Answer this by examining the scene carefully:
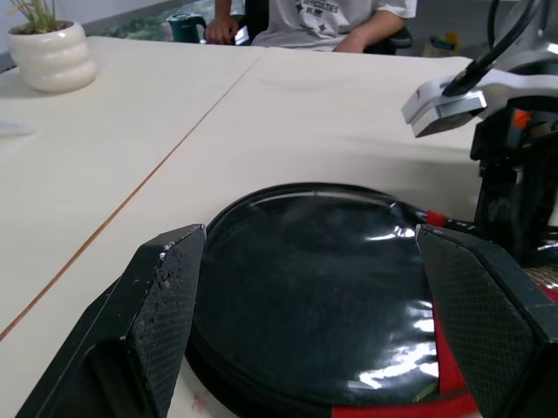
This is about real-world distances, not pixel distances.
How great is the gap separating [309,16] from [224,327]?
103.8 centimetres

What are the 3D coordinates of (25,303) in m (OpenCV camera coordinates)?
(-0.167, 0.062, 0.226)

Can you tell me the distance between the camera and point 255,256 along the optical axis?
23.9 centimetres

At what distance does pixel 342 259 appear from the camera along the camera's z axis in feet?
0.769

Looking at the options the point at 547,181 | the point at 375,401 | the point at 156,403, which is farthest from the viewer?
the point at 547,181

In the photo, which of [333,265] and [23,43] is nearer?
[333,265]

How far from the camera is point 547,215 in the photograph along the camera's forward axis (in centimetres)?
20.1

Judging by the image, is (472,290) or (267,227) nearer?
(472,290)

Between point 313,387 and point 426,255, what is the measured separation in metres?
0.102

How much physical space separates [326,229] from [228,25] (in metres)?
1.085

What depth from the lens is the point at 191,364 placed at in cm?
18.1

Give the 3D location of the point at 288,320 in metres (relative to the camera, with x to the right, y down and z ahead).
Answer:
(0.006, 0.064, 0.199)

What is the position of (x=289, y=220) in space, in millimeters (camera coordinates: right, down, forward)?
(10, 8, 263)

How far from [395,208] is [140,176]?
0.764ft

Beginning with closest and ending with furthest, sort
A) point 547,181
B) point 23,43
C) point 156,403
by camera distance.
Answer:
point 156,403 → point 547,181 → point 23,43

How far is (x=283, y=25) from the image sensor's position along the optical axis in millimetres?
1046

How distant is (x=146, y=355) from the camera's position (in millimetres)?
63

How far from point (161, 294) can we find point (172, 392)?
23 mm

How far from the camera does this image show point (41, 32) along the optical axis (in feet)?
1.539

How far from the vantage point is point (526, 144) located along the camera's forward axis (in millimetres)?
204

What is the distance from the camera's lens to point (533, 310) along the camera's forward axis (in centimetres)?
6.0

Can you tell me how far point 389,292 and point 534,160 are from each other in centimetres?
11.6

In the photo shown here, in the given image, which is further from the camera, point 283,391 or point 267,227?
point 267,227
